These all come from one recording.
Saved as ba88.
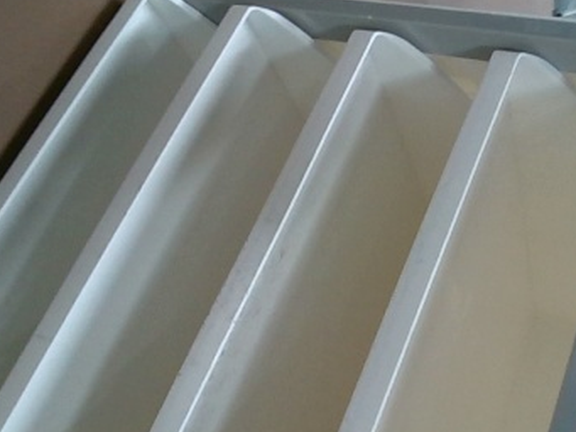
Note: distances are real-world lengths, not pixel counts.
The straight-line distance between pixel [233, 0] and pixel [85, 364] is 19.2 cm.
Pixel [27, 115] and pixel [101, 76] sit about 4.1 cm from each other.
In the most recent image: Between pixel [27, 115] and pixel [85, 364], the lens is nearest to pixel [85, 364].
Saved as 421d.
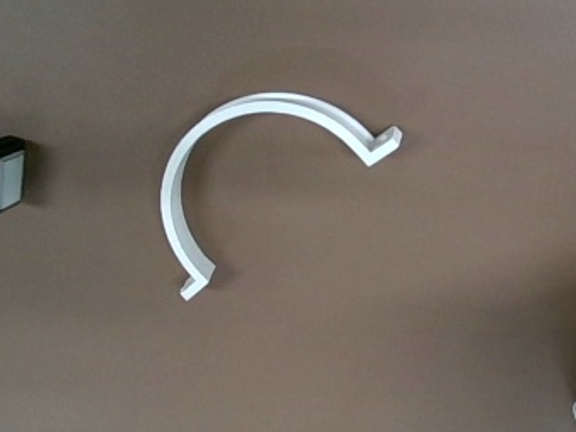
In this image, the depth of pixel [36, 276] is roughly 52.5 cm.
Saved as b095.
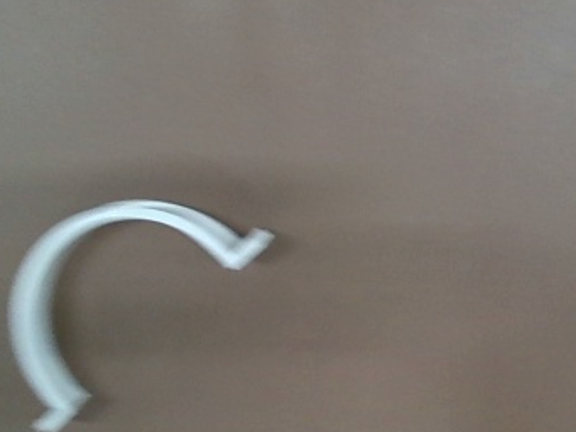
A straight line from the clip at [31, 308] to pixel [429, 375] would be 26.4 cm long.
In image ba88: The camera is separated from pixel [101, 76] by 34.8 cm.
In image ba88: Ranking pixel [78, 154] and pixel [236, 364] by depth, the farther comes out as pixel [78, 154].
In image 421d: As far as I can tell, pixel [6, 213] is 50.5 cm from the camera.
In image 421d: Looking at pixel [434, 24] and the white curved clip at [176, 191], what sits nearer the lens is pixel [434, 24].
